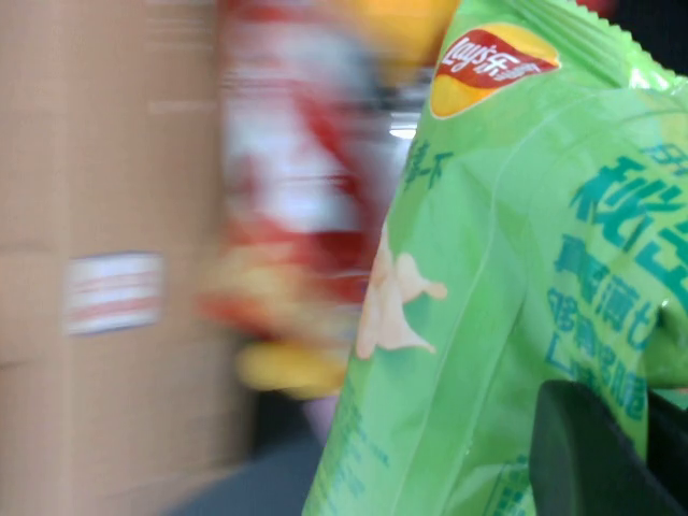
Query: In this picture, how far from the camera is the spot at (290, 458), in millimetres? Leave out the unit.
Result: 445
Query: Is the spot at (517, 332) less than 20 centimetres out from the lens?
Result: Yes.
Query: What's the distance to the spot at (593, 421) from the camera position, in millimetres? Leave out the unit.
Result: 94
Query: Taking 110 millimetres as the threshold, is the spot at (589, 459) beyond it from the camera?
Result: No.
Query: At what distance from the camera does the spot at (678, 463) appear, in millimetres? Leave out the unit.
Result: 88
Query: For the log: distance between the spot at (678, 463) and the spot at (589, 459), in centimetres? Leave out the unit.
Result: 1.3
